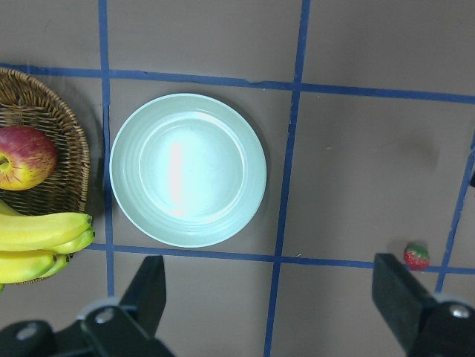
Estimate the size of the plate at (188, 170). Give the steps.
True span ≈ 19.7 cm
Opposite edges: (109, 163), (265, 177)
Span in the image = sqrt((265 - 109)^2 + (177 - 163)^2) = 157 px
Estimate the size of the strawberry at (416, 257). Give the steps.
True span ≈ 3.3 cm
Opposite edges: (416, 245), (416, 269)
Span in the image = 269 - 245 = 24 px
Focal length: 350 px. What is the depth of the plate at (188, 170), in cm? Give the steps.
Depth = focal length * true span / span in the image = 350 * 19.7 / 157 = 43.9 cm
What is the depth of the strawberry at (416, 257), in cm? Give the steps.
Depth = focal length * true span / span in the image = 350 * 3.3 / 24 = 48.1 cm
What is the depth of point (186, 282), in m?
0.50
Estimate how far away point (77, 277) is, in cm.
50.5
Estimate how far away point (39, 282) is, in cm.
50.7
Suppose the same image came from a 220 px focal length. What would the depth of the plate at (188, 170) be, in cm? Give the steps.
Depth = focal length * true span / span in the image = 220 * 19.7 / 157 = 27.6 cm
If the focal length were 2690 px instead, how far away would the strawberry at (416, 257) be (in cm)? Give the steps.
Depth = focal length * true span / span in the image = 2690 * 3.3 / 24 = 369.9 cm
